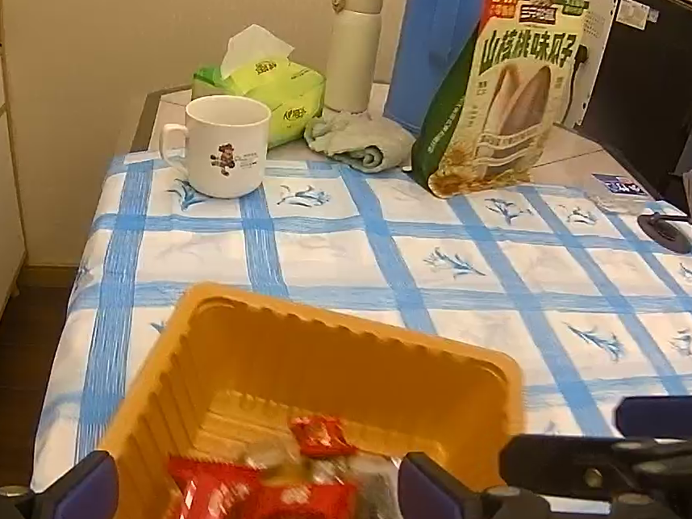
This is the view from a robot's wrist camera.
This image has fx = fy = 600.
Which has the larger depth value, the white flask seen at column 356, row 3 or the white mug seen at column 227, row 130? white flask
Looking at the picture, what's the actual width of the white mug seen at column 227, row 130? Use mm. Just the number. 103
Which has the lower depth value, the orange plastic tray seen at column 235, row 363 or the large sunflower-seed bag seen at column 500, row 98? orange plastic tray
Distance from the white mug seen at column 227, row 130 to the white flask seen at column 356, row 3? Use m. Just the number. 0.331
